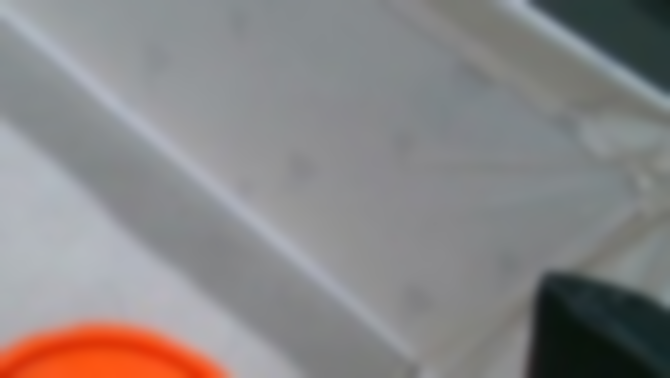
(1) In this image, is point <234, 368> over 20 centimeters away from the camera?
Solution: Yes.
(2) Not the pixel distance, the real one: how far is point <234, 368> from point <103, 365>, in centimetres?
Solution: 7.5 centimeters.
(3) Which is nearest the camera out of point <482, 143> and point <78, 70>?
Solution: Point <482, 143>.
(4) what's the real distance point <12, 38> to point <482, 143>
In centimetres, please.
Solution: 28.1 centimeters.
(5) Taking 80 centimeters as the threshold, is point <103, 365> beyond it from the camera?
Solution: No.
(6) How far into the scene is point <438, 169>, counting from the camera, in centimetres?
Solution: 38.6 centimeters.
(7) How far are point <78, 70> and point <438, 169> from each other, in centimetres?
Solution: 22.3 centimeters.
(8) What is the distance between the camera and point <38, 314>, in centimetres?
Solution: 35.5 centimeters.
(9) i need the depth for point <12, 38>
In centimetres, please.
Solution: 46.0 centimeters.
